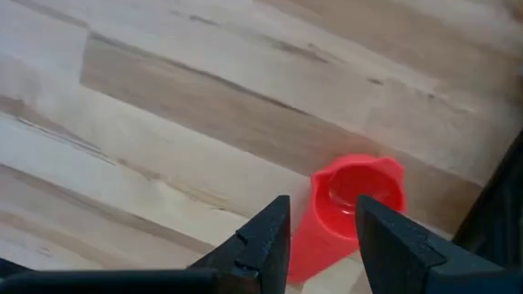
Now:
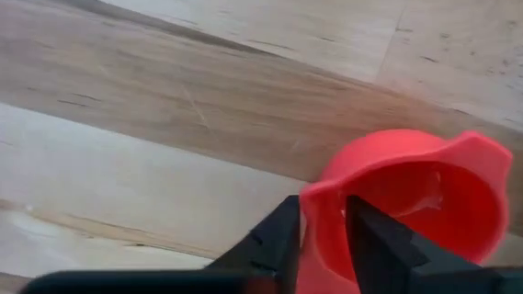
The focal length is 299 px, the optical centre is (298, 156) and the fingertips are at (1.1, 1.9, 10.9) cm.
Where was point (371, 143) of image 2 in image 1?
[345, 158]
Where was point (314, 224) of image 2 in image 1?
[315, 194]
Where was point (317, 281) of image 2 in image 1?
[314, 229]
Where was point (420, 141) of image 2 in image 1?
[366, 158]
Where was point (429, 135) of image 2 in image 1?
[371, 156]
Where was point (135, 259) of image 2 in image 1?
[216, 218]
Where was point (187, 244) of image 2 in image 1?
[247, 211]
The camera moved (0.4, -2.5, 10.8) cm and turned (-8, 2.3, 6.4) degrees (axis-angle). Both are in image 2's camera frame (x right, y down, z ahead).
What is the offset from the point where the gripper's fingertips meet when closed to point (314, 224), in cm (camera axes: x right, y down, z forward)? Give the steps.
Match in image 1: (315, 194)
Lens distortion: small
Without the rotation = (315, 194) rotated by (8, -2.3, -6.4) degrees = (305, 151)
Disparity in y = 151 - 224 = -73 px
Pixels from centre = 151 - 156 = -5 px
Depth = (focal length · move down - pixels from centre · move ahead) / disparity = (299 · (-2.5) - (-5) · 10.8) / (-73) = (-747.5 - (-54)) / (-73) = -693.5 / (-73) = 9.5 cm
Right of the camera = (x - centre x) · depth / focal length = (314 - 298) · 9.5 / 299 = 0.5 cm
Down from the camera = (y - centre y) · depth / focal length = (224 - 156) · 9.5 / 299 = 2.2 cm
Offset = (right, down, depth) - fingertips = (0.5, 2.2, 9.5) - (1.1, 1.9, 10.9) = (-0.6, 0.3, -1.4) cm
Between the fingers? yes
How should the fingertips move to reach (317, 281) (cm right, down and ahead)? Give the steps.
Match in image 1: (314, 229)
Lens distortion: small
Without the rotation = (314, 229) rotated by (8, -2.3, -6.4) degrees = (307, 184)
Disparity in y = 184 - 281 = -97 px
Pixels from centre = 184 - 156 = 28 px
Depth = (focal length · move down - pixels from centre · move ahead) / disparity = (299 · (-2.5) - 28 · 10.8) / (-97) = (-747.5 - 302.4) / (-97) = -1049.9 / (-97) = 10.8 cm
Right of the camera = (x - centre x) · depth / focal length = (317 - 298) · 10.8 / 299 = 0.7 cm
Down from the camera = (y - centre y) · depth / focal length = (281 - 156) · 10.8 / 299 = 4.5 cm
Offset = (right, down, depth) - fingertips = (0.7, 4.5, 10.8) - (1.1, 1.9, 10.9) = (-0.4, 2.6, -0.1) cm
Between the fingers? no
